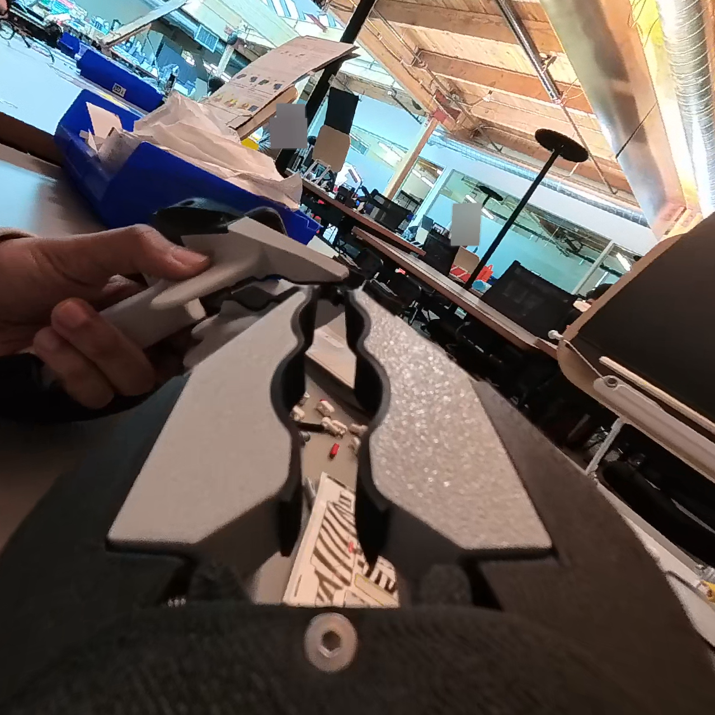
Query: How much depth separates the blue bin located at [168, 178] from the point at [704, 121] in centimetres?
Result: The depth of the point at [704, 121] minus the depth of the blue bin located at [168, 178] comes out to 304.2 centimeters.
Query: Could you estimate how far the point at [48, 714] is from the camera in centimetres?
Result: Looking through the camera, the point at [48, 714] is about 4.5 centimeters away.
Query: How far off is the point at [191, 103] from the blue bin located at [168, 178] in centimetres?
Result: The distance separating the blue bin located at [168, 178] and the point at [191, 103] is roughly 14.1 centimeters.
